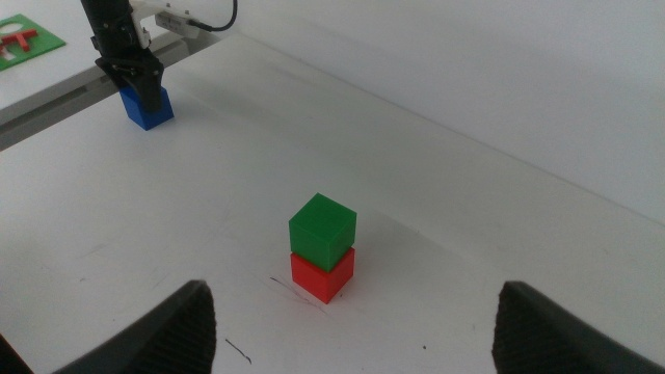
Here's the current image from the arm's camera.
What's the spacing between the jaw tips and the green cube near (322, 224), in mm? Just the number.
333
How far away does the red cube near (322, 284) sit from the point where this was shot, in mm? Just the number.
491
How far to the side of the end effector does the red cube near (322, 284) lie, in mm? Just the number. Use signs: + is left.
+16
